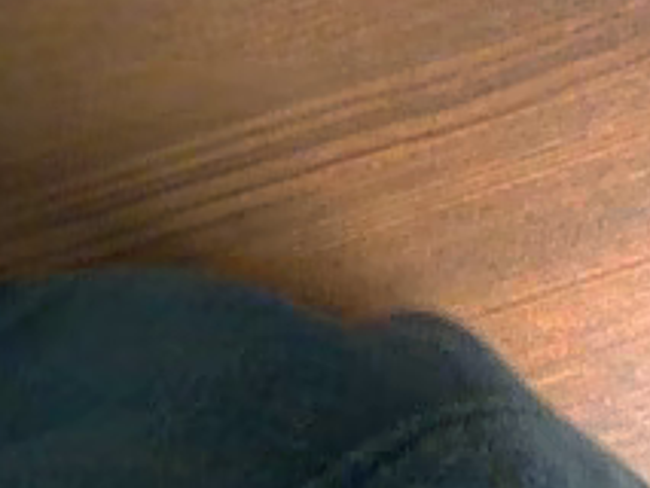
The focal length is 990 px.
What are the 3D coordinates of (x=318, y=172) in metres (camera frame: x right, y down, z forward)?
(-0.002, -0.029, 0.398)

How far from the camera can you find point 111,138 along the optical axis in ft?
1.343

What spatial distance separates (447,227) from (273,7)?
11.3cm

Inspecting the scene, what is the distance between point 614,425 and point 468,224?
0.096m

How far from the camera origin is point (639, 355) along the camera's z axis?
1.257 feet

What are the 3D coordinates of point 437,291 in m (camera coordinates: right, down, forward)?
(0.045, 0.018, 0.393)

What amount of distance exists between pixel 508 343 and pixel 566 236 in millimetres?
48

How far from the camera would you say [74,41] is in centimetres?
41.1

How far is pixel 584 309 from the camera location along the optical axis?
1.265 feet

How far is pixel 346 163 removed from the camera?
397 mm

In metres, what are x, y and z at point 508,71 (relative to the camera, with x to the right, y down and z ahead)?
(0.072, -0.068, 0.388)

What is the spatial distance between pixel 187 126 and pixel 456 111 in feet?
0.358

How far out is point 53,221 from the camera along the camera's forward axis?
1.355 feet

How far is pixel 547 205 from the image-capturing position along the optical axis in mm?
387

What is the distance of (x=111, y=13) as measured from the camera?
0.409 metres

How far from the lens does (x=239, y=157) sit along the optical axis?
40.2 centimetres
